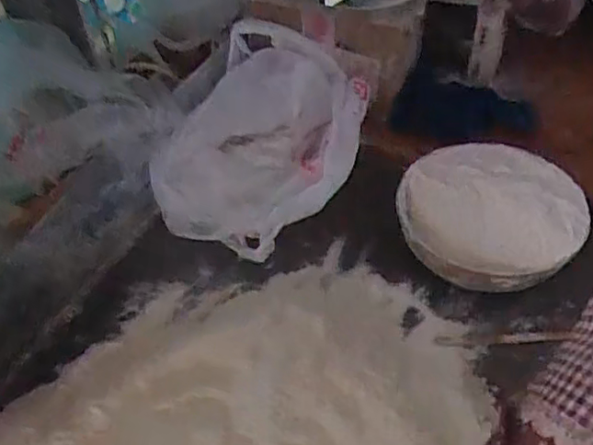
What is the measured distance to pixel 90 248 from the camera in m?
0.60

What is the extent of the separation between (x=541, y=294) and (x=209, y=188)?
36.4cm

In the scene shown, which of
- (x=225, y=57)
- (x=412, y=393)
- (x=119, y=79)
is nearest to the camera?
(x=412, y=393)

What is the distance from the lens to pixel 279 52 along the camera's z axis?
2.399 feet

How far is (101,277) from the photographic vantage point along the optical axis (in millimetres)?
613

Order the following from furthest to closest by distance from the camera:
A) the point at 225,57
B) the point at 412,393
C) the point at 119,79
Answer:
the point at 225,57, the point at 119,79, the point at 412,393

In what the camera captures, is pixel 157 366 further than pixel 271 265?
No

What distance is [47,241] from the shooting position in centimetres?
56.5

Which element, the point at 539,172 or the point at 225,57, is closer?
the point at 539,172

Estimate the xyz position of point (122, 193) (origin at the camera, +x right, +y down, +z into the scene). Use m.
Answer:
(-0.185, -0.031, 0.641)

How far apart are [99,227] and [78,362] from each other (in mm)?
140

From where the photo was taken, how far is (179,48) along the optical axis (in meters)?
0.72

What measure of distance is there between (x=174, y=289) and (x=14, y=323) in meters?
0.15

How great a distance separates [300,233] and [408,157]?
0.18 m

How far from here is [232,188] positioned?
2.127 ft

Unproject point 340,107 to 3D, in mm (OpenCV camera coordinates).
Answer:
(51, -133, 694)

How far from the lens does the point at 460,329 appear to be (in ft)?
1.96

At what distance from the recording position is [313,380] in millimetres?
524

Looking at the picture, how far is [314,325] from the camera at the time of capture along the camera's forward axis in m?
0.56

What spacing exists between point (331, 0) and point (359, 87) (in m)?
0.10

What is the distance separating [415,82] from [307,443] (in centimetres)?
47.8

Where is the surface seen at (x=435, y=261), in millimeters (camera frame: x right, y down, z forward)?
(139, 39, 603)

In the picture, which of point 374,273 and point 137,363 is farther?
point 374,273
